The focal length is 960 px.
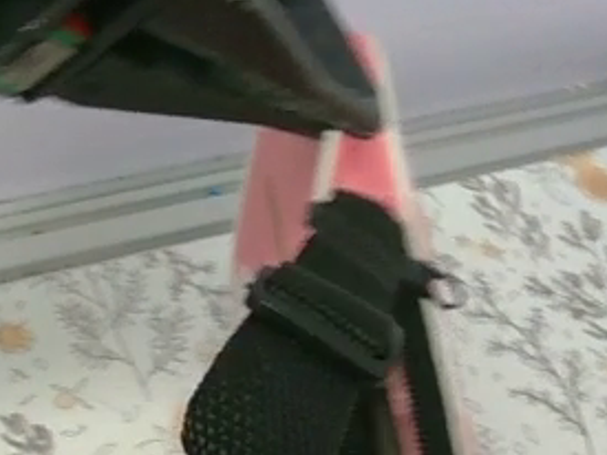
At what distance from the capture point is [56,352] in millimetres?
478

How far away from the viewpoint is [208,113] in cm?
22.7

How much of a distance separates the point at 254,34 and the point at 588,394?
1.198 ft

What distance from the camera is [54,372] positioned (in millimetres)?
470

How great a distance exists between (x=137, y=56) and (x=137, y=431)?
0.939 feet

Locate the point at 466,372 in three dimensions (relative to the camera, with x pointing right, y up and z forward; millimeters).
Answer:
(86, -77, 503)

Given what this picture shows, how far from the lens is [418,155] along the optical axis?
2.065ft

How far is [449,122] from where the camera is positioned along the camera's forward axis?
2.171 feet

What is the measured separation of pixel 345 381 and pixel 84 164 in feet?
1.64

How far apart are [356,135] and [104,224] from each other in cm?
34.0

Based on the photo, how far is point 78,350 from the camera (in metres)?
0.48

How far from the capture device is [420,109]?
0.69 m

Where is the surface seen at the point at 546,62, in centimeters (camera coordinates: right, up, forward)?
(17.2, 11.5, 70.6)

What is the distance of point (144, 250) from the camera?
0.54m

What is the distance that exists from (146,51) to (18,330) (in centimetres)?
31.5

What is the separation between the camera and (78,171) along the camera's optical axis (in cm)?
60.5

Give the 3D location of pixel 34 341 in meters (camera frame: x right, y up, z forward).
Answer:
(-0.138, -0.058, 0.481)
